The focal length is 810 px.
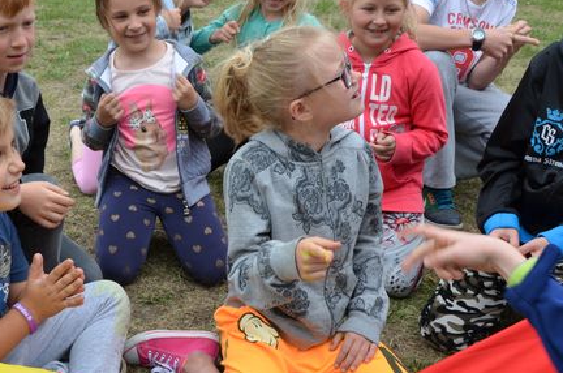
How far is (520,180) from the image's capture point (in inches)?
125

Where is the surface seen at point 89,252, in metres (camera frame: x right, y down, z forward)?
(-0.88, 0.30, 3.64)

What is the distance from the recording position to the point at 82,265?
319cm

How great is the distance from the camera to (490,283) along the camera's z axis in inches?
119

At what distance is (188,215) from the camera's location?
3537 mm

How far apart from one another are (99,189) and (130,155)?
0.22m

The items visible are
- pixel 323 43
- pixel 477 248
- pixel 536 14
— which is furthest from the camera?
pixel 536 14

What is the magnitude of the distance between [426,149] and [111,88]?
1.39 m

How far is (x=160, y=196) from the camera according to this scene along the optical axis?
3546 mm

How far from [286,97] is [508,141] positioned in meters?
1.08

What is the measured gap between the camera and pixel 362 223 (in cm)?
275

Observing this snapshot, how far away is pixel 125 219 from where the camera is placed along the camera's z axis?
135 inches

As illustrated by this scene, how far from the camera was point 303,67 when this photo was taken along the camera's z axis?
250 centimetres

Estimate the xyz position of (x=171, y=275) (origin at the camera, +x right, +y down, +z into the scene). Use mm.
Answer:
(-486, 395, 3528)

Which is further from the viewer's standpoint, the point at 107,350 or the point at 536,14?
the point at 536,14

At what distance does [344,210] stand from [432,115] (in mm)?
1145

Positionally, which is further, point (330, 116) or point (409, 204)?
point (409, 204)

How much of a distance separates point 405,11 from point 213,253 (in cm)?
132

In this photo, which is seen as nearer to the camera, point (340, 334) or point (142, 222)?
point (340, 334)

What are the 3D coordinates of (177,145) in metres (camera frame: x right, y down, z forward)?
(-0.46, -0.18, 3.53)

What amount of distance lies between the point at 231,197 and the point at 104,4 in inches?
48.4

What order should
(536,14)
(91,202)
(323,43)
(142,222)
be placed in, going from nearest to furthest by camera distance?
(323,43)
(142,222)
(91,202)
(536,14)

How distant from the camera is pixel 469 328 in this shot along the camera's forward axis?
2992 millimetres
